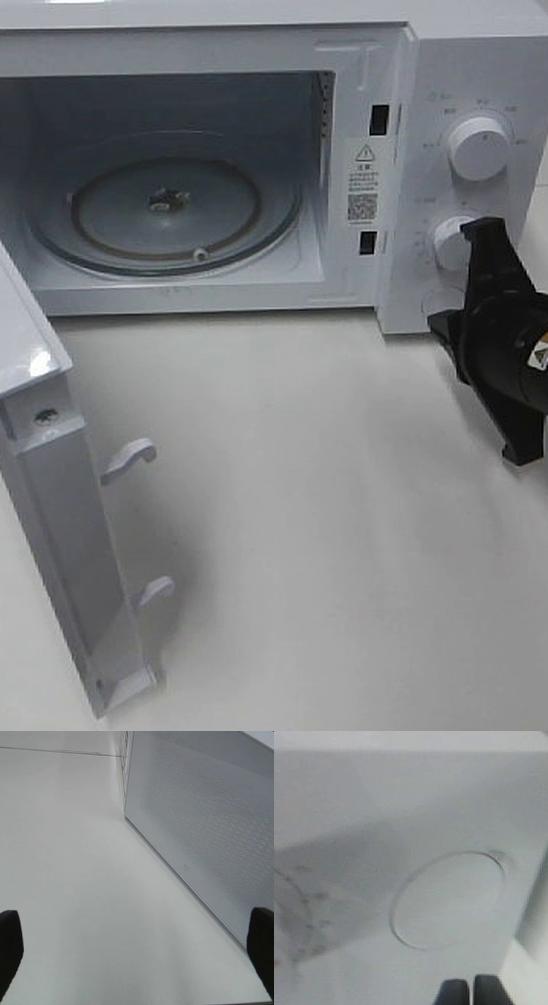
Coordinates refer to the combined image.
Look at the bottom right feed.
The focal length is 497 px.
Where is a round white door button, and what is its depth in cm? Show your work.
Position in the image: (447, 899)
Endpoints: (403, 943), (494, 858)
Span in pixels = √((494 - 403)² + (943 - 858)²) = 125 px
Real span ≈ 3.5 cm
Depth = focal length · real span / span in pixels = 497 · 3.5 / 125 = 13.9 cm
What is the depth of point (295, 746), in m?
0.096
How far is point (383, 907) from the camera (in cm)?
12.8
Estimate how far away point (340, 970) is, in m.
0.135
